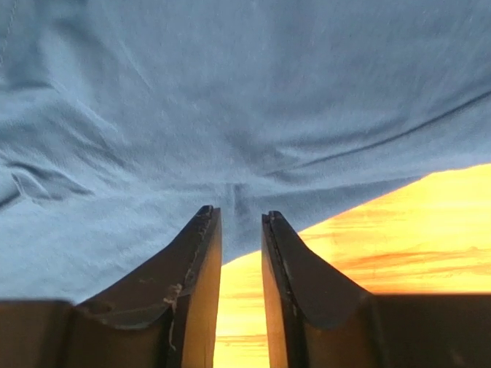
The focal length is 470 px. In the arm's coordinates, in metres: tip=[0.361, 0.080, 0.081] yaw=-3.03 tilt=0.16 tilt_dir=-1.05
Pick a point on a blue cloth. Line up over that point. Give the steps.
Blue cloth: pixel (79, 66)
Going straight down, the gripper lands at: (249, 95)
Error right in the picture ≈ -0.071 m
Error up in the picture ≈ 0.012 m
Picture right, in the arm's axes = (cos(yaw), sin(yaw)) = (cos(-3.03), sin(-3.03)) = (-0.994, -0.111)
Picture up, in the arm's axes = (-sin(yaw), cos(yaw)) = (0.111, -0.994)
Move = error right * picture right + error up * picture up = -0.071 * (-0.994, -0.111) + 0.012 * (0.111, -0.994) = (0.072, -0.004) m
Target = tip + move = (0.361, 0.080) + (0.072, -0.004) = (0.433, 0.076) m
Length of the move = sqrt(0.072^2 + (-0.004)^2) = 0.072 m
Lined up before moving (within 0.02 m)? 0.072 >= 0.02, so no
